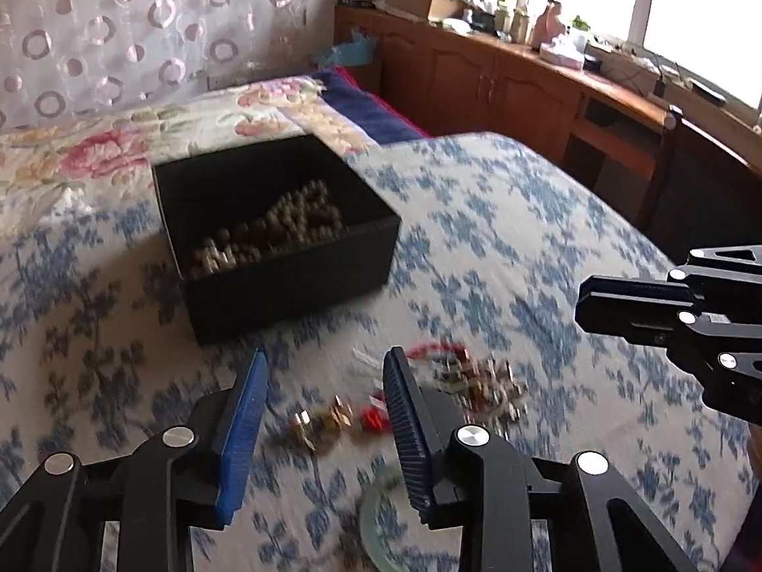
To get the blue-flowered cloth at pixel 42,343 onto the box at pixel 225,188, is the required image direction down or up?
Up.

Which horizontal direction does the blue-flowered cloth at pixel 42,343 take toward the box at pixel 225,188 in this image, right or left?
Right.

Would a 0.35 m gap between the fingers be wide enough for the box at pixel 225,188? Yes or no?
Yes.

